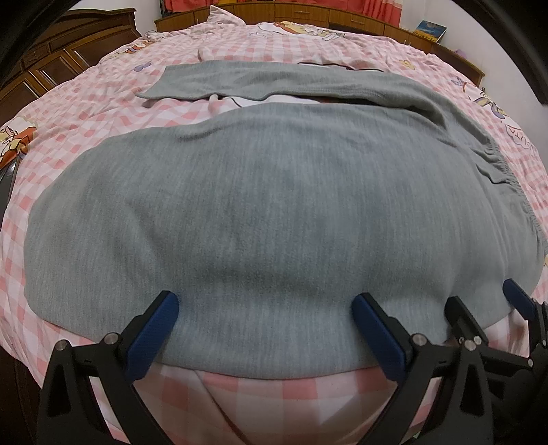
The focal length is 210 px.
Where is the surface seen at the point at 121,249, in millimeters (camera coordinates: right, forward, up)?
(-82, 99, -9)

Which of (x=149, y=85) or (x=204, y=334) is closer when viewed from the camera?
(x=204, y=334)

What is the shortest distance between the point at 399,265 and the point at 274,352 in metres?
0.077

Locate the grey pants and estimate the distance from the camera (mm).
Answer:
(260, 205), 101 mm

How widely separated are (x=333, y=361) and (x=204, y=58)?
45.8 cm

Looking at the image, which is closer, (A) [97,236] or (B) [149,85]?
(A) [97,236]

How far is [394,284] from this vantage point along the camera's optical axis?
9.3cm

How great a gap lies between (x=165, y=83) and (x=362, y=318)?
0.406 m

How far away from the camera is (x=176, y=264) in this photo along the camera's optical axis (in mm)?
95

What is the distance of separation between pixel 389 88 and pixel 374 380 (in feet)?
0.748

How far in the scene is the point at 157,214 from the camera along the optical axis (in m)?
0.103

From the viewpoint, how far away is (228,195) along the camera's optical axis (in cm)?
10.4

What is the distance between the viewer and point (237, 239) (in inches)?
3.79

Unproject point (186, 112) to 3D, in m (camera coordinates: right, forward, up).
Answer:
(-0.081, 0.179, 0.124)

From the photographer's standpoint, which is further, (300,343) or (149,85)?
(149,85)

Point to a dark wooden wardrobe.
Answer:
[69, 51]

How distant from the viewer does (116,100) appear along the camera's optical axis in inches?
9.15

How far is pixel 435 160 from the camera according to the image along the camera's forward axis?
12.0 centimetres

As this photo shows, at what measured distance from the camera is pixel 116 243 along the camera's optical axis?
100 millimetres
